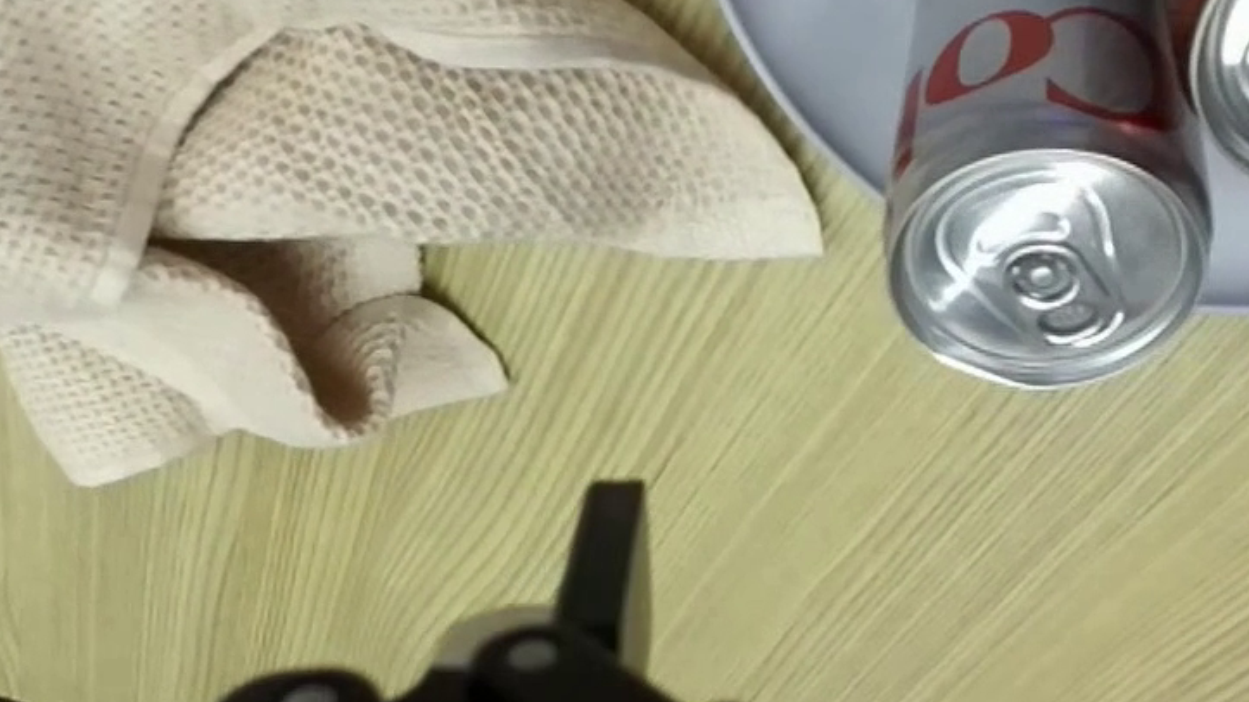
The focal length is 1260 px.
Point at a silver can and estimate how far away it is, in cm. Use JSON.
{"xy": [1047, 139], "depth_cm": 20.1}
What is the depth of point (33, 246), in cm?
30.6
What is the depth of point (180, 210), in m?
0.328
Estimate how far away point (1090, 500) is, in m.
0.421
